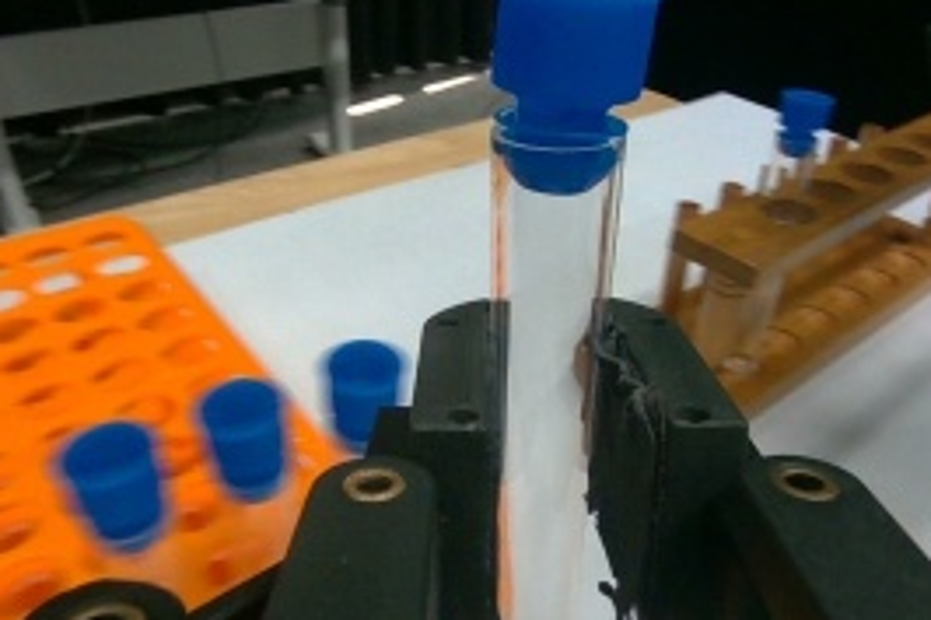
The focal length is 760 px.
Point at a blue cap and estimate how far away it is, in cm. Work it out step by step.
Location: (110, 464)
Edge pixels: (93, 430), (152, 537)
Apparent span = √((152 − 93)² + (537 − 430)²) = 122 px
Physical span ≈ 2.1 cm
Distance from the camera = focal length × physical span ÷ apparent span = 760 × 2.1 ÷ 122 = 13.1 cm
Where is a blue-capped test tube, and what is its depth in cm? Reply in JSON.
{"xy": [572, 36], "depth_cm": 5.9}
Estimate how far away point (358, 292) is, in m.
0.376
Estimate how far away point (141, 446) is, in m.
0.127
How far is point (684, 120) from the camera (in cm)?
58.5
